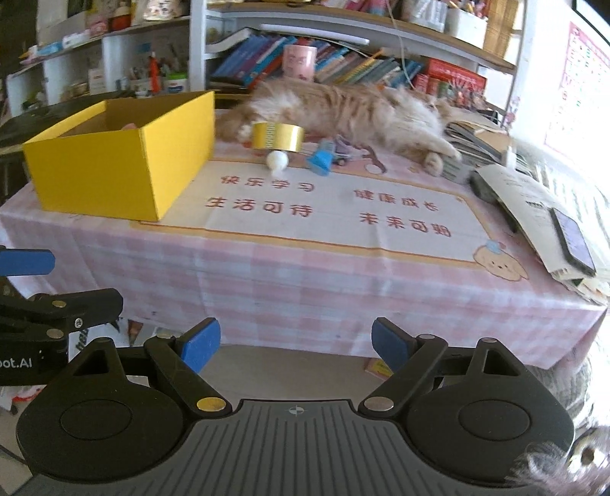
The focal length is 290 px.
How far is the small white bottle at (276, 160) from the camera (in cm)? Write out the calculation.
Physical size ≈ 3.5 cm
Edges: (267, 167), (287, 154)
Size in the image = √((287 − 267)² + (167 − 154)²) = 24 px
Depth = focal length × physical size / size in the image = 290 × 3.5 / 24 = 42.3 cm
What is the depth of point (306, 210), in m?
0.351
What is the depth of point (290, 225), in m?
0.325
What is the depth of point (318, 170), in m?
0.430
